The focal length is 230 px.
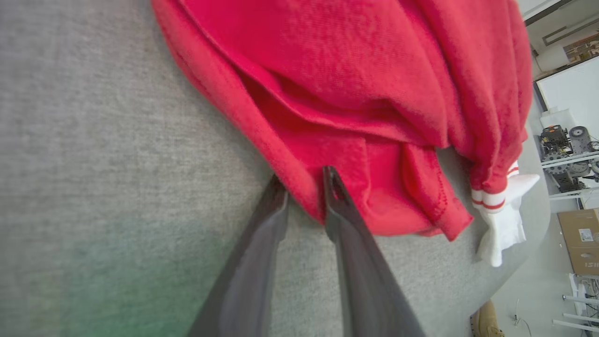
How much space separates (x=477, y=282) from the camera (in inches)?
7.30

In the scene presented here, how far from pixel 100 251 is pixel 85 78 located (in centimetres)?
5.2

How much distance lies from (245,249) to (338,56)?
0.067m

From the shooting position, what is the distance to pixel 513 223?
0.674 ft

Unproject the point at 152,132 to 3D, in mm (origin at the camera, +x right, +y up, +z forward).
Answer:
(-48, 9, 74)

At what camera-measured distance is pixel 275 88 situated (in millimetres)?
82

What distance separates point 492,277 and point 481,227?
0.054 metres

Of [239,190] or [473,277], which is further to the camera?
[473,277]

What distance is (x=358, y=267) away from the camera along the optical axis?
62 millimetres

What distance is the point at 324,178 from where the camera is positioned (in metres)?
0.094

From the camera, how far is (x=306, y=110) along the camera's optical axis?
0.289 ft

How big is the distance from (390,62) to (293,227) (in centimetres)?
7.3

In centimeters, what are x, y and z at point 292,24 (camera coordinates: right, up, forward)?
(-0.2, 4.2, 7.0)

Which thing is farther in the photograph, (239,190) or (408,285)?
(408,285)

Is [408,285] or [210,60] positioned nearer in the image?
[210,60]

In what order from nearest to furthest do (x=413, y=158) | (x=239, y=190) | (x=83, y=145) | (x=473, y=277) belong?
(x=83, y=145) → (x=239, y=190) → (x=413, y=158) → (x=473, y=277)

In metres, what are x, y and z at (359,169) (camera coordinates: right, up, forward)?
(0.027, -0.004, 0.102)

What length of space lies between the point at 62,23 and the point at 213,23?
4.6 centimetres

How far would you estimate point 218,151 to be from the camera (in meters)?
0.085

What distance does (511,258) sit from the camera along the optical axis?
23.6 cm

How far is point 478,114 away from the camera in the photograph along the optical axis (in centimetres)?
11.4

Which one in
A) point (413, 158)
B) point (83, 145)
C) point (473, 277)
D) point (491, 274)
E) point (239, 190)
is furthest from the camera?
point (491, 274)

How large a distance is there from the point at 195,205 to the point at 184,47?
0.054 meters
